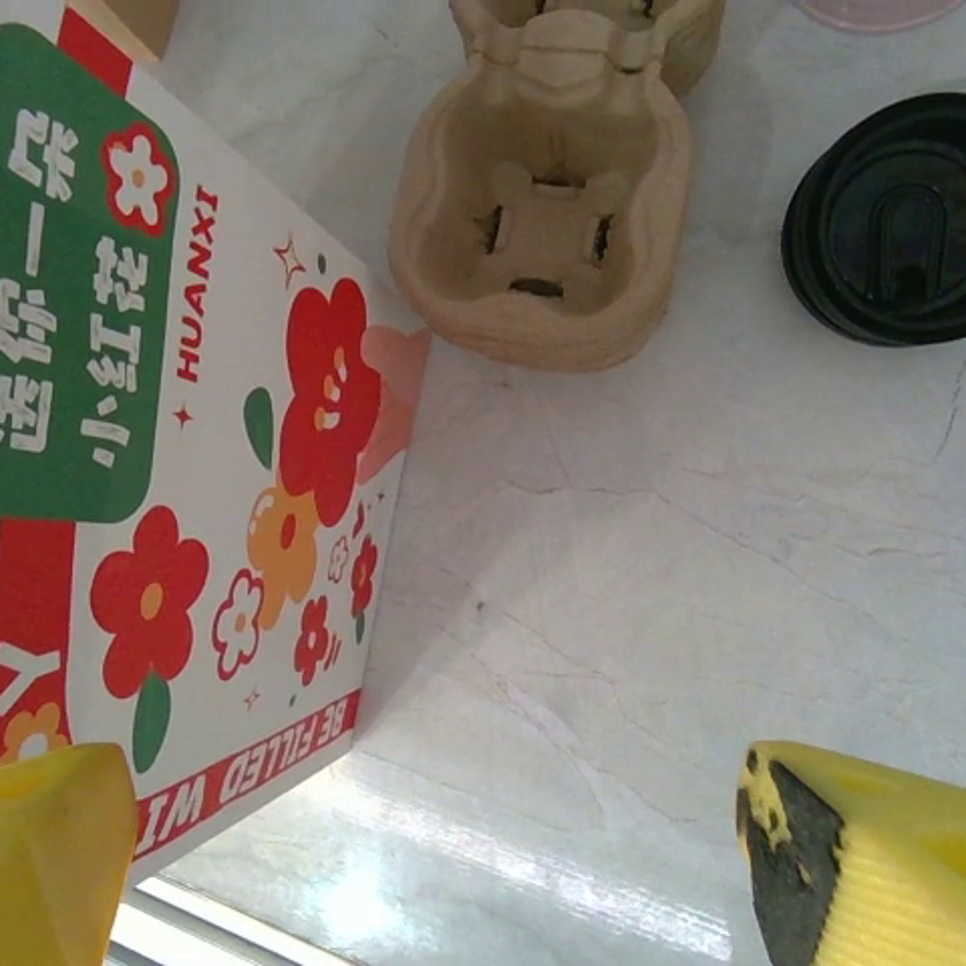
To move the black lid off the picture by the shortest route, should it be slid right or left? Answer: Right
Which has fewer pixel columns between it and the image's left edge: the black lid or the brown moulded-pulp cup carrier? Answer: The brown moulded-pulp cup carrier
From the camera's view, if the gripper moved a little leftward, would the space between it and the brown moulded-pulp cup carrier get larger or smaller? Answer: Larger
